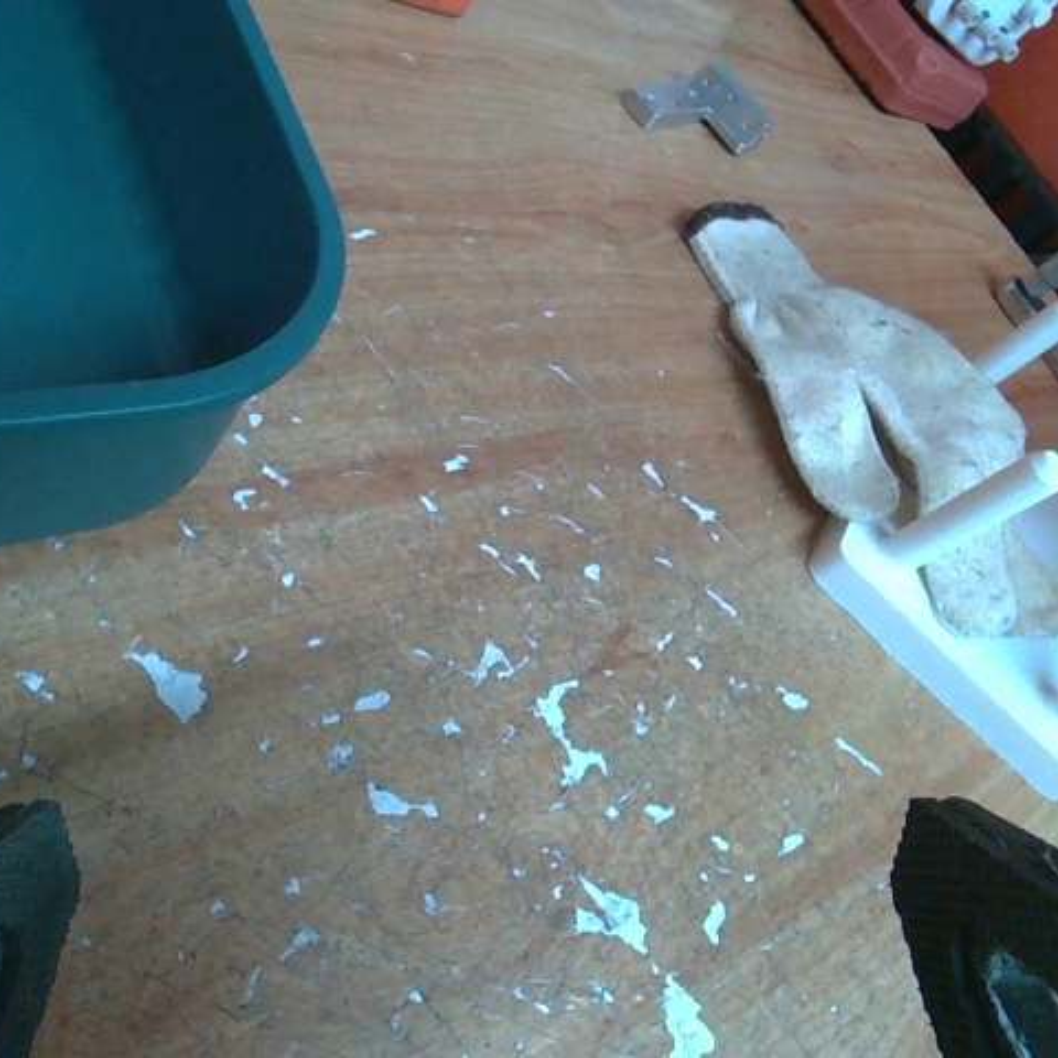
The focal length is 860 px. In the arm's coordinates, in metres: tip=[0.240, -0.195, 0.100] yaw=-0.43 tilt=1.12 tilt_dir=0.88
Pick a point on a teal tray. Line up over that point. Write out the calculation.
Teal tray: pixel (67, 243)
Spot straight below the gripper: (269, 956)
Error right in the picture ≈ -0.076 m
Error up in the picture ≈ 0.152 m
Picture right, in the arm's axes = (cos(yaw), sin(yaw)) = (cos(-0.43), sin(-0.43)) = (0.909, -0.417)
Picture up, in the arm's axes = (-sin(yaw), cos(yaw)) = (0.417, 0.909)
Move = error right * picture right + error up * picture up = -0.076 * (0.909, -0.417) + 0.152 * (0.417, 0.909) = (-0.006, 0.170) m
Goal = tip + move = (0.240, -0.195) + (-0.006, 0.170) = (0.234, -0.025) m
Distance to move = sqrt((-0.006)^2 + 0.170^2) = 0.170 m
Lined up to begin with (within 0.02 m)? 0.170 >= 0.02, so no
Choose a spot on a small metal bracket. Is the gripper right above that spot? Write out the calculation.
Small metal bracket: pixel (713, 98)
Spot straight below the gripper: (269, 956)
Error right in the picture ≈ 0.159 m
Error up in the picture ≈ 0.394 m
Picture right, in the arm's axes = (cos(yaw), sin(yaw)) = (cos(-0.43), sin(-0.43)) = (0.909, -0.417)
Picture up, in the arm's axes = (-sin(yaw), cos(yaw)) = (0.417, 0.909)
Move = error right * picture right + error up * picture up = 0.159 * (0.909, -0.417) + 0.394 * (0.417, 0.909) = (0.309, 0.292) m
Goal = tip + move = (0.240, -0.195) + (0.309, 0.292) = (0.549, 0.097) m
Distance to move = sqrt(0.309^2 + 0.292^2) = 0.425 m
Lined up (within 0.02 m)? 0.425 >= 0.02, so no
